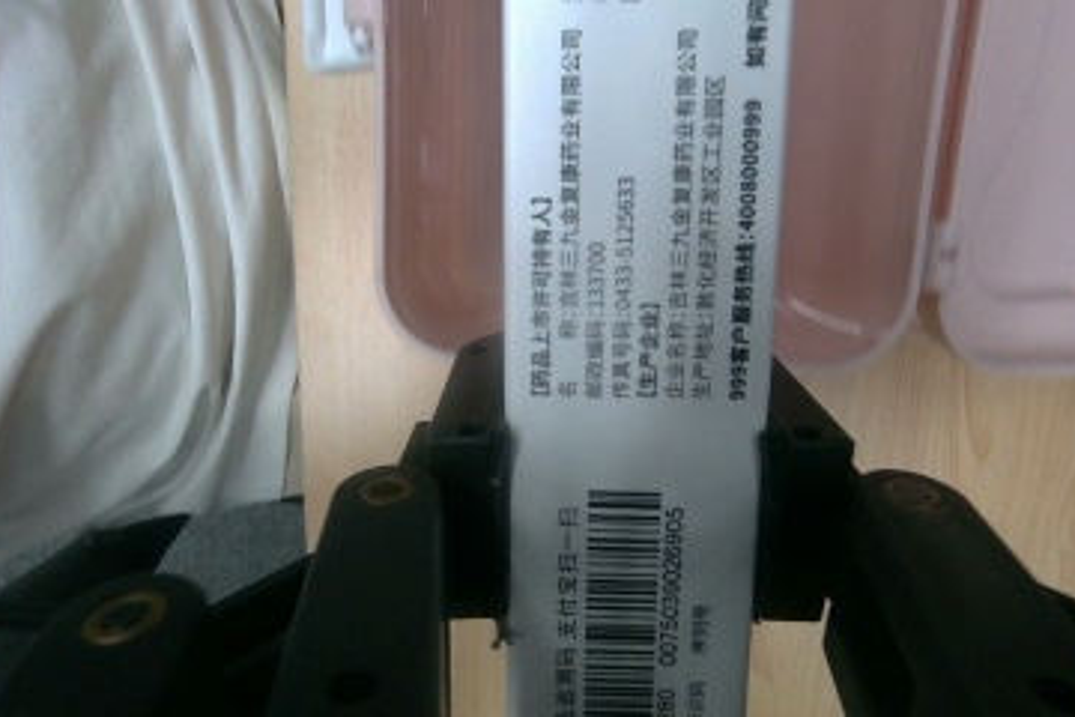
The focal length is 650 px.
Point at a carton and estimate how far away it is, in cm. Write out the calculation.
Location: (646, 300)
Endpoints: (505, 357), (771, 359)
Size in pixels = sqrt((771 - 505)^2 + (359 - 357)^2) = 266 px
True size: about 3.0 cm
Distance = focal length * true size / size in pixels = 650 * 3.0 / 266 = 7.3 cm
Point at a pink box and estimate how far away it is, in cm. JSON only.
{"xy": [446, 180], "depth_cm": 28.3}
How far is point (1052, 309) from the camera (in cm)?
31.6
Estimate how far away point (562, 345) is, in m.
0.074
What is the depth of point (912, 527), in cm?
6.7
